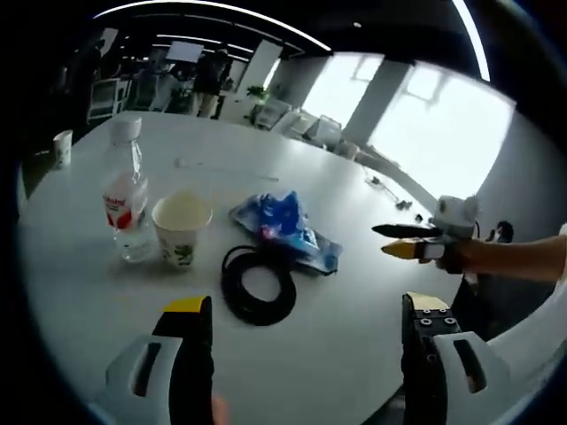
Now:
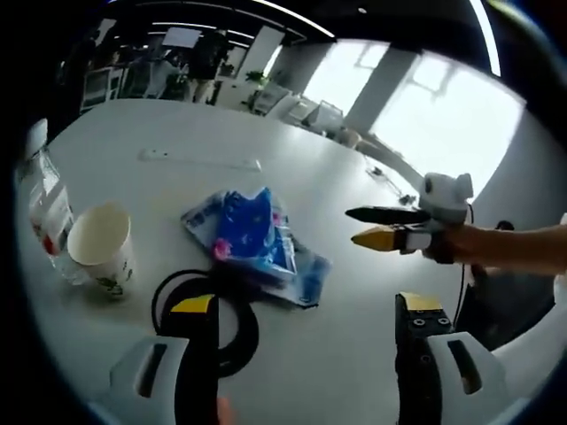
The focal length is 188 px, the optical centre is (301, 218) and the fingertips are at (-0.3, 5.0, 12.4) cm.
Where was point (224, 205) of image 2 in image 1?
[261, 204]
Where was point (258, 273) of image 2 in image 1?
[293, 249]
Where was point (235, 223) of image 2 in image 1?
[272, 216]
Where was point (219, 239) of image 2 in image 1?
[263, 225]
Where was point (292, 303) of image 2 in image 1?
[318, 270]
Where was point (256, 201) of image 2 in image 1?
[285, 201]
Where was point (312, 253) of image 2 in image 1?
[327, 240]
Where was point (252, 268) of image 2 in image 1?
[289, 245]
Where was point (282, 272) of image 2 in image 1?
[311, 248]
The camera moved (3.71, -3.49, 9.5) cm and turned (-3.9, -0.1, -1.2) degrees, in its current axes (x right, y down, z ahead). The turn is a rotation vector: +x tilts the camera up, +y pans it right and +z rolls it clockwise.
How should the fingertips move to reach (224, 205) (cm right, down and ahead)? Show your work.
Same point in image 1: (261, 204)
Lens distortion: too large to triangulate
Depth ≈ 26.0 cm
Right of the camera ≈ -11.3 cm
Down from the camera ≈ -1.8 cm
From the fingertips = (right, down, depth) − fingertips = (-11.3, -1.8, 26.0) − (-0.3, 5.0, 12.4) = (-11.0, -6.8, 13.6) cm
Between the fingers? no
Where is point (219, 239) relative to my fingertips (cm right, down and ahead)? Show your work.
Same point in image 1: (263, 225)
Lens distortion: too large to triangulate
Depth ≈ 21.4 cm
Right of the camera ≈ -10.1 cm
Down from the camera ≈ 2.6 cm
From the fingertips = (right, down, depth) − fingertips = (-10.1, 2.6, 21.4) − (-0.3, 5.0, 12.4) = (-9.8, -2.4, 9.0) cm
Between the fingers? no
